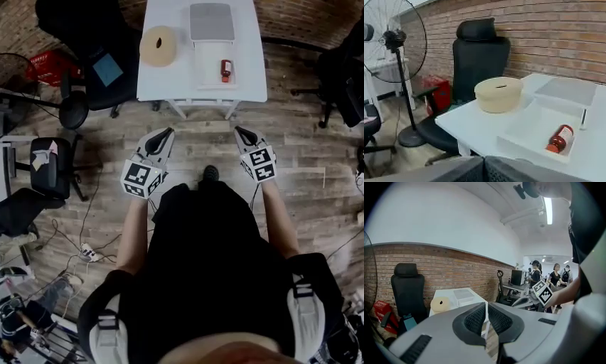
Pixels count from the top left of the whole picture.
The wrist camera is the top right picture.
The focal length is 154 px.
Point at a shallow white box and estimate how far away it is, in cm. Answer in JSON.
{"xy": [528, 129], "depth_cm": 45.7}
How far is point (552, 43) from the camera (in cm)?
97.7
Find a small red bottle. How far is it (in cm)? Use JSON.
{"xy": [560, 138], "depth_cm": 35.0}
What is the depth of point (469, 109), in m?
0.636
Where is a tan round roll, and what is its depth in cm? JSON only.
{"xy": [498, 92], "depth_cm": 56.0}
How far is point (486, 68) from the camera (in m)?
1.183
